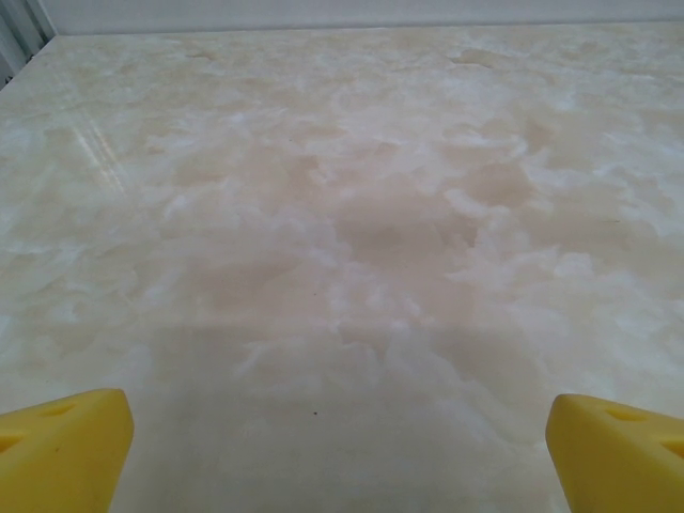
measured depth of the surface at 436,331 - 177 mm
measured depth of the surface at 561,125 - 263 mm
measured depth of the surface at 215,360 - 173 mm
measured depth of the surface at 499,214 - 218 mm
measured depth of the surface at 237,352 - 175 mm
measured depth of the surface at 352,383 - 165 mm
